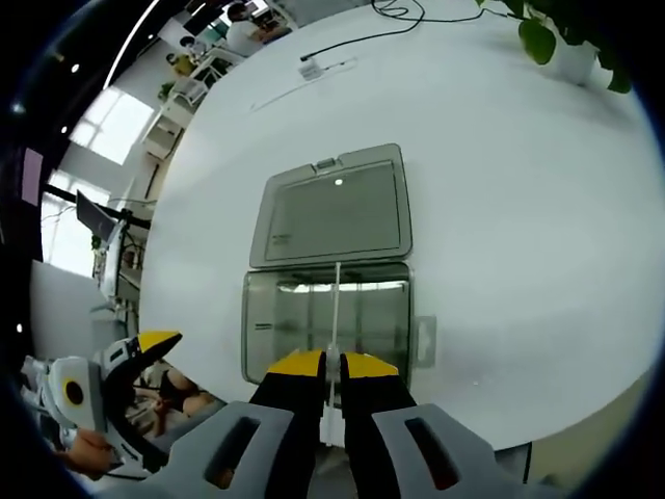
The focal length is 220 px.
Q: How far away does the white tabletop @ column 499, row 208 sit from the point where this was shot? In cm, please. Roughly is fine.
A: 16 cm
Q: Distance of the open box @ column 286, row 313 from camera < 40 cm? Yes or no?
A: Yes
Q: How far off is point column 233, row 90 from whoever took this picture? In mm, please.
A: 544 mm
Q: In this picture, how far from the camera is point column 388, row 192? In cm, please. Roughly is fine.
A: 19 cm
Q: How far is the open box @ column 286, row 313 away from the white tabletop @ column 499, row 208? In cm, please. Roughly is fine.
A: 25 cm
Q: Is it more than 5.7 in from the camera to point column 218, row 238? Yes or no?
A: Yes
